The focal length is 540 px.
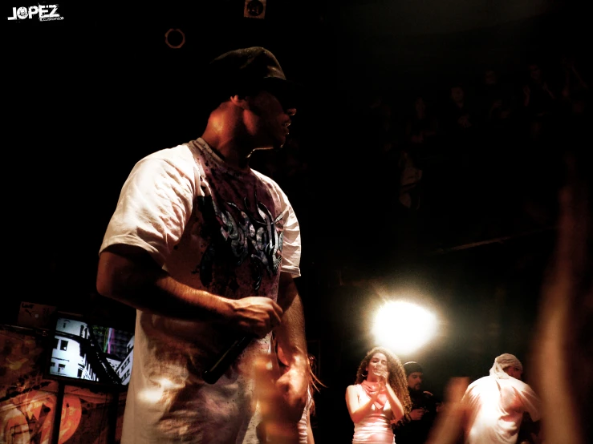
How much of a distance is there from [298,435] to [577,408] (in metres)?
5.18

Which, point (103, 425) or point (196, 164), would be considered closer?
point (196, 164)

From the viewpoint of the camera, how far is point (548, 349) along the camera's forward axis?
6.56 meters

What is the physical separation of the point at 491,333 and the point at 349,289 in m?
1.91

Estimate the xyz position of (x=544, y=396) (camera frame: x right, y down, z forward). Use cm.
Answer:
(283, 199, 618)

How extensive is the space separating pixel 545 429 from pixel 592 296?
61.7 inches

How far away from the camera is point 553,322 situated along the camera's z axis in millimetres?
6352

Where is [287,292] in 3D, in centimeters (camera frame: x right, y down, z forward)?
(-3, 24, 186)

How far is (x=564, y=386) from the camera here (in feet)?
19.2

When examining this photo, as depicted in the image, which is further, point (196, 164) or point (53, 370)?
point (53, 370)

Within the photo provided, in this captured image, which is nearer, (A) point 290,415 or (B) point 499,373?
(A) point 290,415

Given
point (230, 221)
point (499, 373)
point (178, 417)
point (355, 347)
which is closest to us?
point (178, 417)

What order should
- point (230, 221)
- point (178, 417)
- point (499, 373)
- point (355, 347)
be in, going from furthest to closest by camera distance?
1. point (355, 347)
2. point (499, 373)
3. point (230, 221)
4. point (178, 417)

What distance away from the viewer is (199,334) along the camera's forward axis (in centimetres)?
140

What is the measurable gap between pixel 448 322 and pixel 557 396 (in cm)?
148

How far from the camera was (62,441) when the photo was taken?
20.5 ft

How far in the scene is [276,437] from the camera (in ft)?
4.83

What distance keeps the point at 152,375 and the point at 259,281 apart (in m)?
0.41

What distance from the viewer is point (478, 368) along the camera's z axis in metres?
6.77

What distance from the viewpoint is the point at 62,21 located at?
464 centimetres

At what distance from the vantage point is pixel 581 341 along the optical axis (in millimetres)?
5637

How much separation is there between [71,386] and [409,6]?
7377mm

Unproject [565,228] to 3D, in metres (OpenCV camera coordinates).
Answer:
(3.03, 0.08, 6.12)
